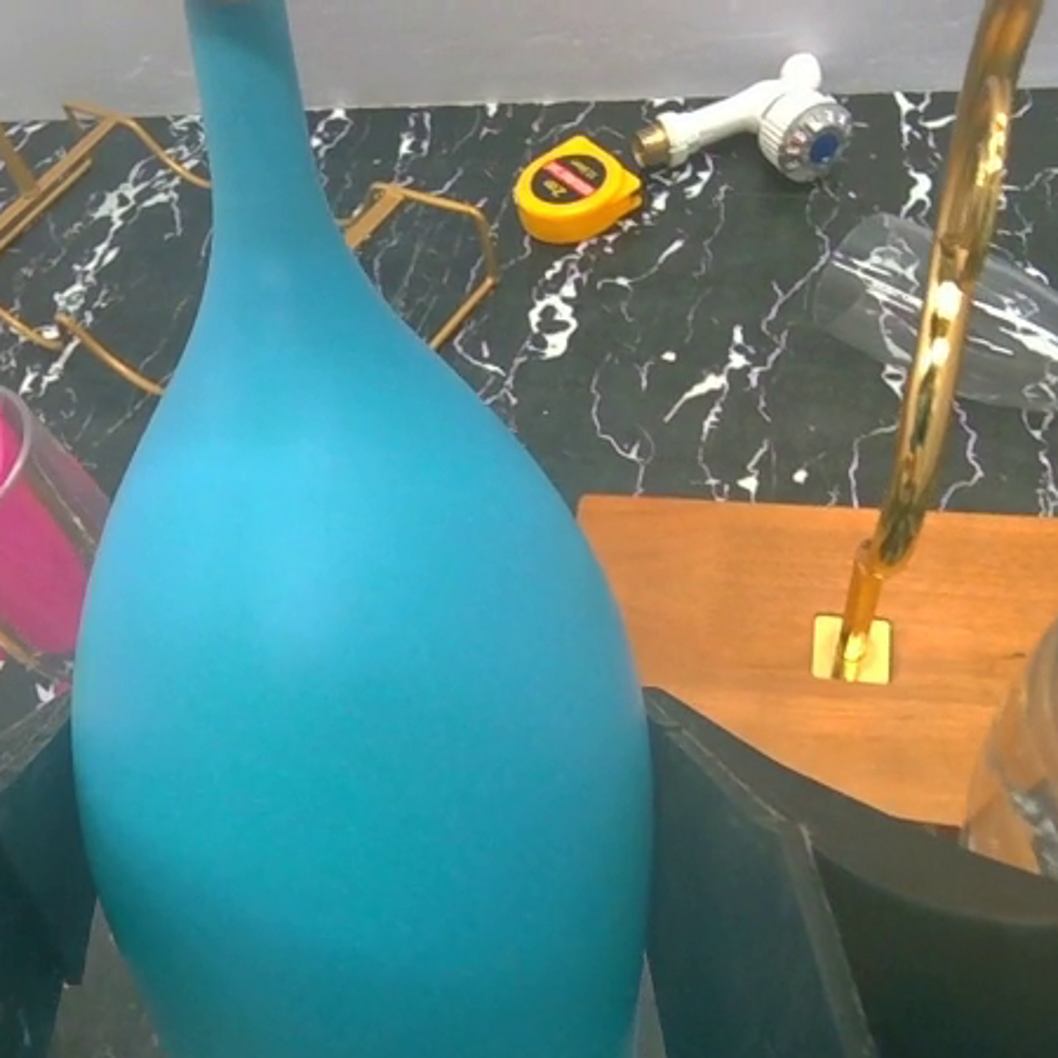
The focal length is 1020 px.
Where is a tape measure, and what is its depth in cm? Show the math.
Position in the image: (572, 189)
Edges: (522, 225), (622, 162)
Apparent size = √((622 − 522)² + (225 − 162)²) = 118 px
Actual size ≈ 6.2 cm
Depth = focal length × actual size ÷ apparent size = 1020 × 6.2 ÷ 118 = 53.6 cm
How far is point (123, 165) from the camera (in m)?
0.698
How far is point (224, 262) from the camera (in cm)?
9.7
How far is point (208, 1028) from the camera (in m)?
0.105
